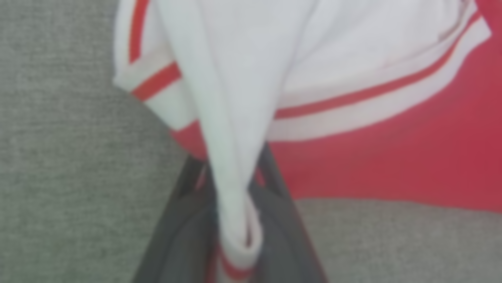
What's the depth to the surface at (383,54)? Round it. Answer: About 4 in
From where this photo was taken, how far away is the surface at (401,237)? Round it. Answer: About 6 in
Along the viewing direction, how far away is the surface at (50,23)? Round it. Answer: About 5 in
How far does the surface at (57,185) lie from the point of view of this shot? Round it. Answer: About 5 in
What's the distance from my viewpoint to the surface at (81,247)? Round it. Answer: About 5 in
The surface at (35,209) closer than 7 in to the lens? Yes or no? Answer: Yes
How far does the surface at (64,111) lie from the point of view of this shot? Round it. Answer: About 5 in
